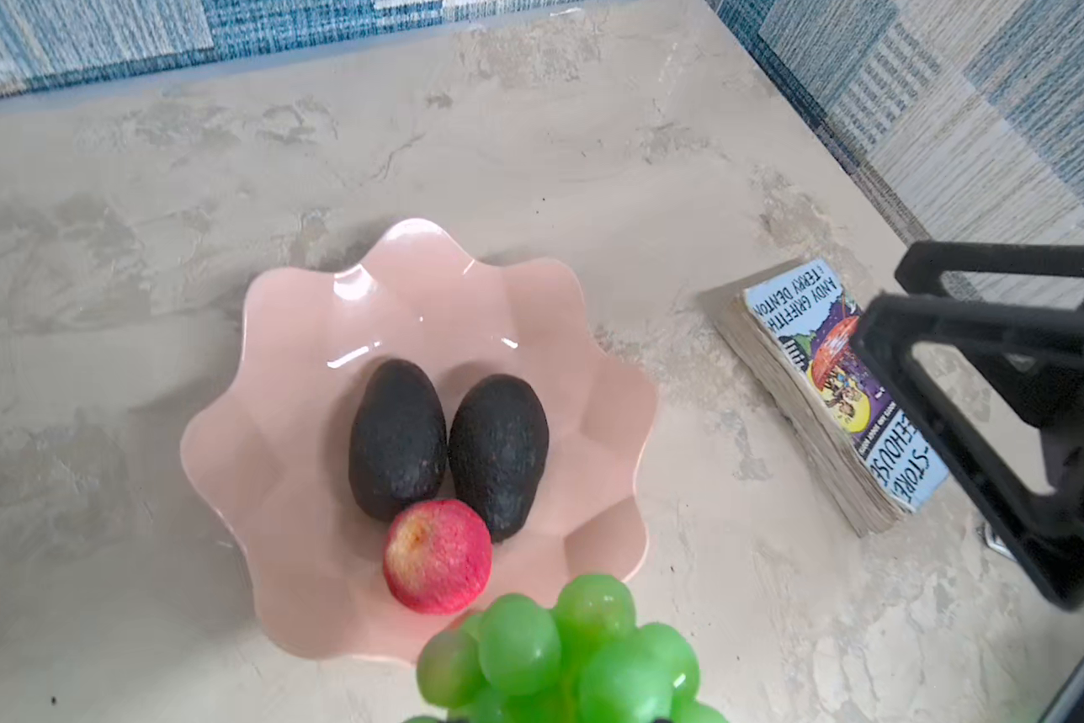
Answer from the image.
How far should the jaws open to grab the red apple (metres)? 0.054 m
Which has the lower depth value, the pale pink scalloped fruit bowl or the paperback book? the pale pink scalloped fruit bowl
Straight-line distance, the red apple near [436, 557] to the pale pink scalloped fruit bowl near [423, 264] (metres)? 0.185 m
